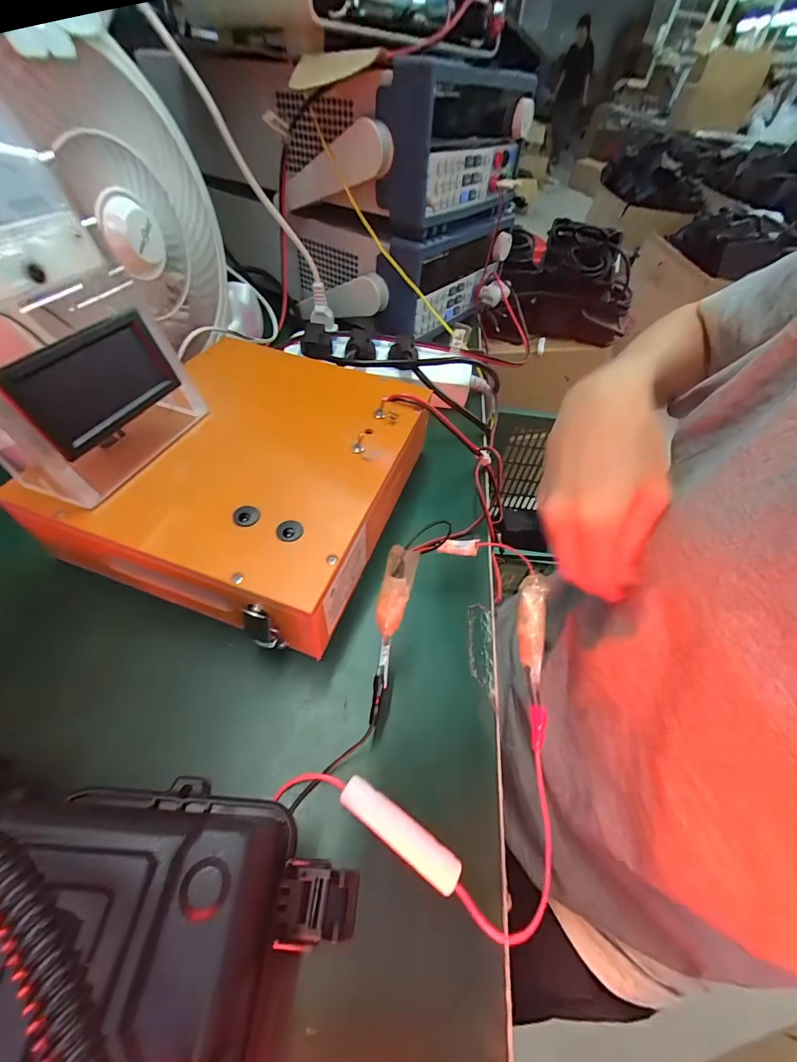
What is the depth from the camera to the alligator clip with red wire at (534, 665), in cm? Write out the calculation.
Edges: (538, 573), (533, 750)
Actual size parallel to the image plane ~ 9.0 cm
Apparent size = sqrt((538 - 533)**2 + (750 - 573)**2) = 177 px
Focal length ~ 380 px
Distance = focal length * actual size / apparent size = 380 * 9.0 / 177 = 19.3 cm
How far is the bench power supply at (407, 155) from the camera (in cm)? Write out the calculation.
Edges: (140, 69), (536, 76)
Actual size parallel to the image plane ~ 40.3 cm
Apparent size = sqrt((536 - 140)**2 + (76 - 69)**2) = 396 px
Distance = focal length * actual size / apparent size = 380 * 40.3 / 396 = 38.7 cm
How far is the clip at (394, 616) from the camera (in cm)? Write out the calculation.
Edges: (415, 551), (381, 689)
Actual size parallel to the image plane ~ 6.8 cm
Apparent size = sqrt((415 - 381)**2 + (689 - 551)**2) = 142 px
Distance = focal length * actual size / apparent size = 380 * 6.8 / 142 = 18.2 cm
